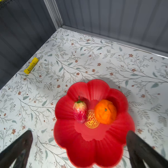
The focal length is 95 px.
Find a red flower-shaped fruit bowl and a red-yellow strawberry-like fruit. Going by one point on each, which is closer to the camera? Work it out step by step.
Red flower-shaped fruit bowl: pixel (88, 152), depth: about 28.1 cm
Red-yellow strawberry-like fruit: pixel (80, 111), depth: about 32.0 cm
Comparison: 28.1 < 32.0
Answer: red flower-shaped fruit bowl
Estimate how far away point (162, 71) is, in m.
0.365
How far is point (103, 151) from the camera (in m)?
0.277
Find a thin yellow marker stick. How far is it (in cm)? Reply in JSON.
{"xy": [31, 67], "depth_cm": 51.6}
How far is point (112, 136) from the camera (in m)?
0.290
